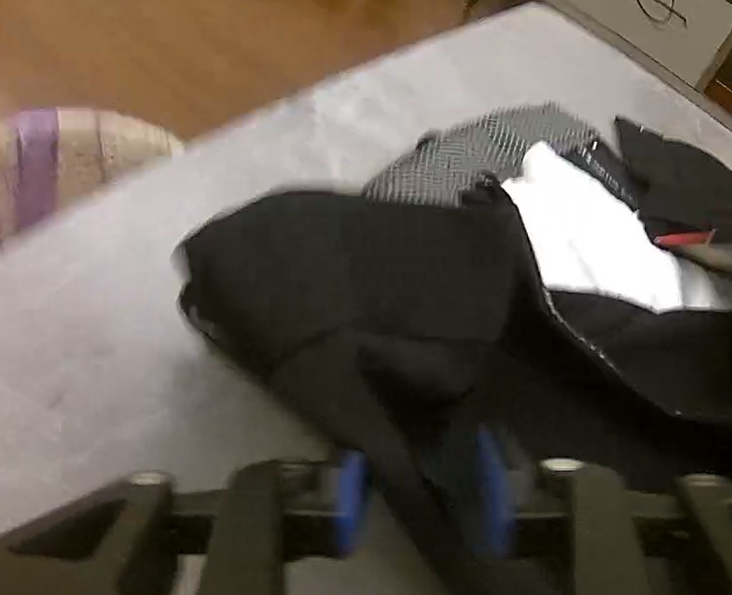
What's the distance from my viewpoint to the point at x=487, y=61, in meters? 0.438 meters from the camera.
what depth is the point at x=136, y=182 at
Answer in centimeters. Close to 26.8 centimeters.
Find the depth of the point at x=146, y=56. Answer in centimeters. 107.2 centimeters.
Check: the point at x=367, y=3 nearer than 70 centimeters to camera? no
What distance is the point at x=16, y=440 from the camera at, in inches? Around 7.2 inches.
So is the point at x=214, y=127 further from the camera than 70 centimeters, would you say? yes
